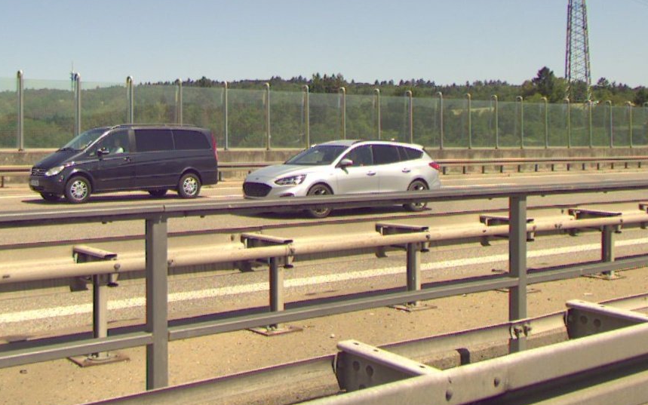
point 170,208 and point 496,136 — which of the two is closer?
point 170,208

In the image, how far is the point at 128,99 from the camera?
25368mm

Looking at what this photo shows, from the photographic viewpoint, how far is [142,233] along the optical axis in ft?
35.0

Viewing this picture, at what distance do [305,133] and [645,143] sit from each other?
25912mm

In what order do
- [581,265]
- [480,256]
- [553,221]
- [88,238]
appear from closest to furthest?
1. [553,221]
2. [581,265]
3. [480,256]
4. [88,238]

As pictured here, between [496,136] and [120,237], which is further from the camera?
[496,136]

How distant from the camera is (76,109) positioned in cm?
2404

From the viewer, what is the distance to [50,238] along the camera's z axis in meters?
9.90

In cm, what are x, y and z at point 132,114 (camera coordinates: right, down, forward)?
(-664, -290, 2512)

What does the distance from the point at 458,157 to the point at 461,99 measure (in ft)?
67.3

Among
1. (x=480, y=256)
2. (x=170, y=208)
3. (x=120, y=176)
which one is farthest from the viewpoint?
(x=120, y=176)

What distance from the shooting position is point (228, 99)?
27.7 m

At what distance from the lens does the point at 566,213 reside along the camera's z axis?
8003mm

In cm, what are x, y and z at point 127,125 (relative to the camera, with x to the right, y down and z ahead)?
(-686, -253, 2529)

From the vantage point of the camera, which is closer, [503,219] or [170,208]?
[503,219]

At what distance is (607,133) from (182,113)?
28.0m

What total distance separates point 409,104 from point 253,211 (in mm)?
21441

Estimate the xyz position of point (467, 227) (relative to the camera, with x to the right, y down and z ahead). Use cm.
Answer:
(112, 17, 637)

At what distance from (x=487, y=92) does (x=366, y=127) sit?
8.52 metres

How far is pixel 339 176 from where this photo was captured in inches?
628

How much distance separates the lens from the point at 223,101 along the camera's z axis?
2777 cm

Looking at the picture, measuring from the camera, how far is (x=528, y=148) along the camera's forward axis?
132ft

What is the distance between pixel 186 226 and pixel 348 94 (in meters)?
21.1
